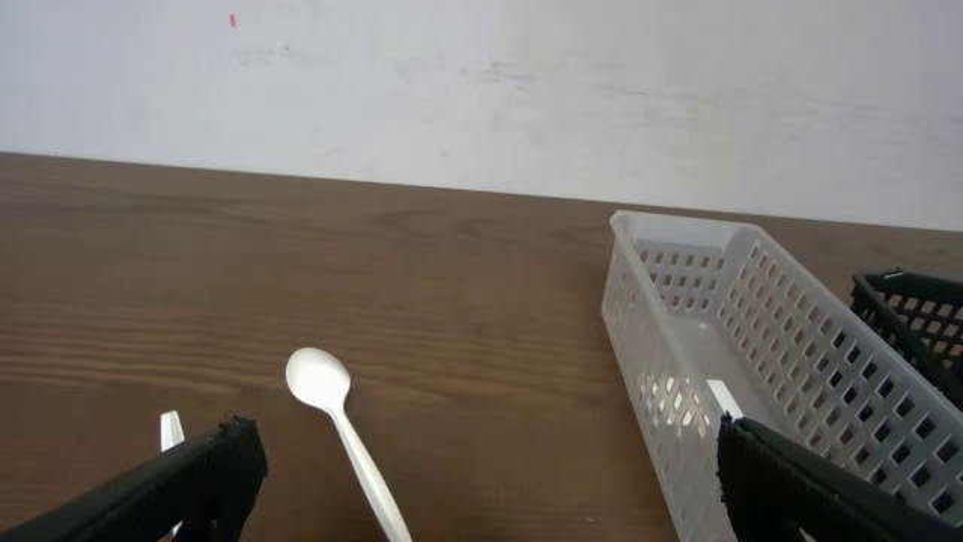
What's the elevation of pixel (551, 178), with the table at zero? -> 2.7 centimetres
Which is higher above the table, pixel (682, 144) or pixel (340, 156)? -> pixel (682, 144)
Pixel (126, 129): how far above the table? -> 4.0 centimetres
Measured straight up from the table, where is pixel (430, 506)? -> 0.0 centimetres
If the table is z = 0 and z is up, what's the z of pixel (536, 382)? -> 0.0 centimetres
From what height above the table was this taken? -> 24.8 centimetres
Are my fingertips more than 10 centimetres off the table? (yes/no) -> yes
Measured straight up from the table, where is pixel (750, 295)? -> 5.5 centimetres
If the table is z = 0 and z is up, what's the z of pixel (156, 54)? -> 12.5 centimetres
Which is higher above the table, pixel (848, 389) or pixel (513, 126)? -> pixel (513, 126)
